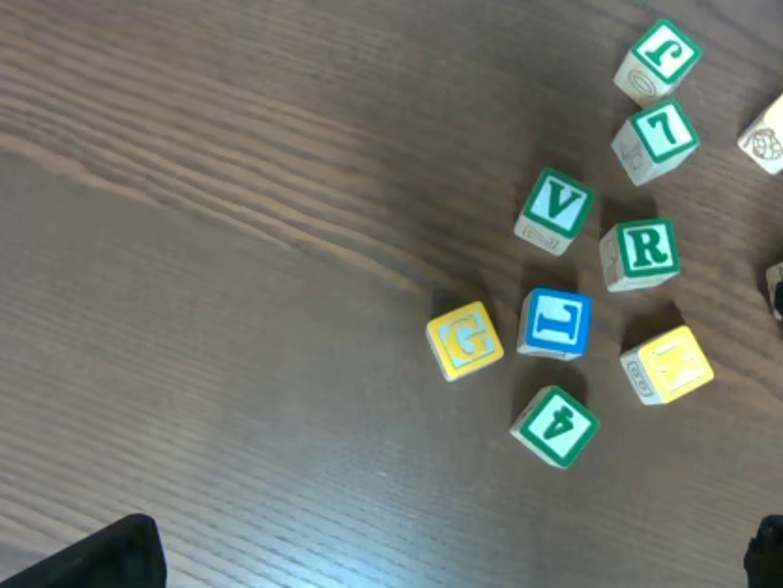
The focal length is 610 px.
- What's the sideways correction so the jaws line up with the cube at <465, 339> (cm)? Use signs: + is left.
= -0.8
- Give me the side offset to the block at <555, 427>, measured from the fingertips. (Unit: cm) Use signs: + is left.
= -5.1
- How far must the jaws travel forward to reach the level of the block at <555, 427> (cm)?
= 17.6
- How far is the cube at <465, 339> beyond where the jaws currently end, along the gripper axis (cm)?
= 19.7
